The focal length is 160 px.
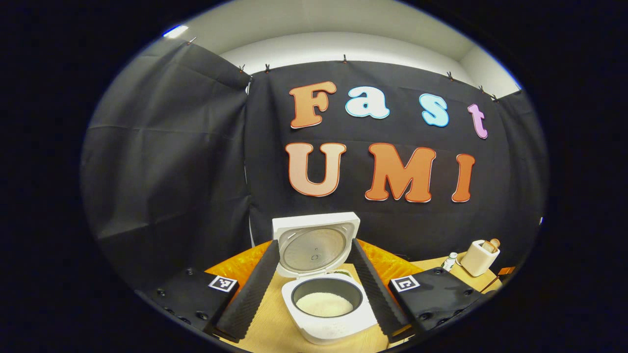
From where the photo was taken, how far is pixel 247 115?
2.912 ft

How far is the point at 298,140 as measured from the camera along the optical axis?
32.14 inches

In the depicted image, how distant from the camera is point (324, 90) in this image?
0.775 meters

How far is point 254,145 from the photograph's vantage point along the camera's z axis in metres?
0.890

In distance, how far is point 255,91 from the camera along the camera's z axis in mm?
872

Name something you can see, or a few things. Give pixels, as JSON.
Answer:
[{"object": "rice cooker", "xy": [326, 293]}, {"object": "table", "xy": [267, 328]}]

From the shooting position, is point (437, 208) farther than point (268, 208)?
No

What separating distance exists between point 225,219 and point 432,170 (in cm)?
112.2

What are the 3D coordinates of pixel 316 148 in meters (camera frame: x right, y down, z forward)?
(0.005, -0.166, 0.788)

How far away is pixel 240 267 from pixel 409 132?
845 millimetres

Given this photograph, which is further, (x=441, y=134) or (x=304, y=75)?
(x=304, y=75)

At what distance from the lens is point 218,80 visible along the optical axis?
24.41 inches

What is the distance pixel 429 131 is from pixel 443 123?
5.25 inches

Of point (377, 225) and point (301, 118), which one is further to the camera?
point (301, 118)

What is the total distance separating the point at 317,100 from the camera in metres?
0.778

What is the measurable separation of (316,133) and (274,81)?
56.7cm

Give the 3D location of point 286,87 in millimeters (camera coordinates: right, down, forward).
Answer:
(-180, -647, 830)

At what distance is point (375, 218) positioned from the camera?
71.6cm
